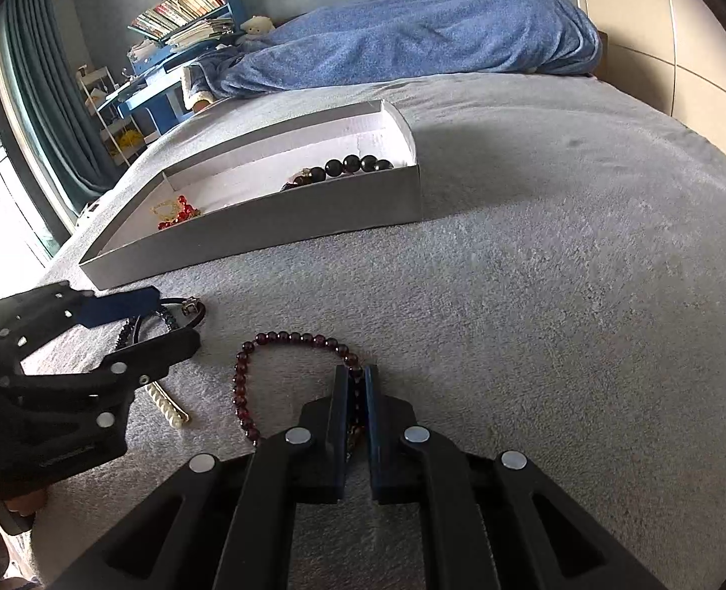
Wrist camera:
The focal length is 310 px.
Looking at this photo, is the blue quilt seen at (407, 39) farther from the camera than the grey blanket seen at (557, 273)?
yes
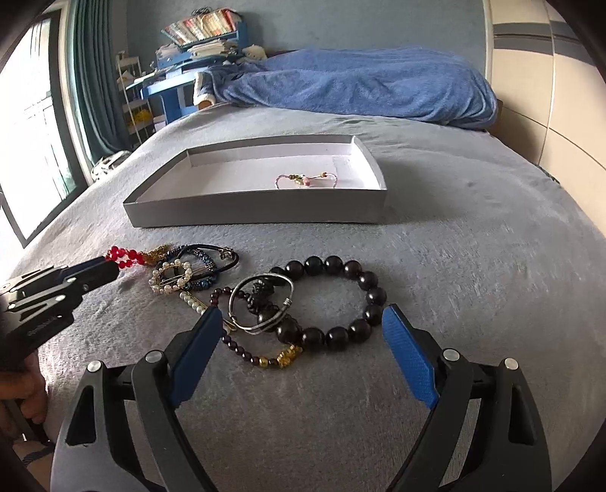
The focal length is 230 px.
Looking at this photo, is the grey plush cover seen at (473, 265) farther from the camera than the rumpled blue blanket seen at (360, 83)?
no
